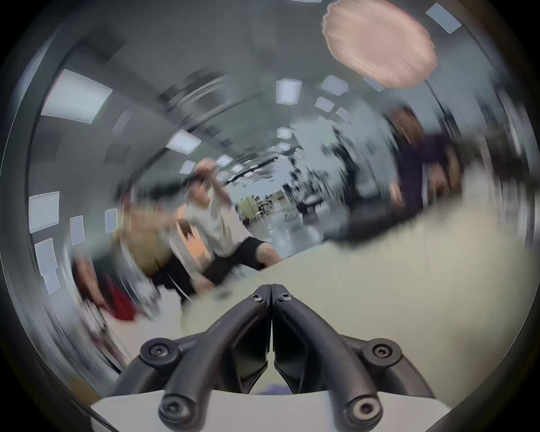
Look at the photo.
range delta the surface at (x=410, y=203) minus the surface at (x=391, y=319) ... 32.0 centimeters
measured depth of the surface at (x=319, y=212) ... 342.2 centimeters
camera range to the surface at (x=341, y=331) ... 32.4 centimeters
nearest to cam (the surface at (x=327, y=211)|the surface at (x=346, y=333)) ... The surface at (x=346, y=333)
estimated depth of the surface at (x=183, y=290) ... 149.5 centimeters
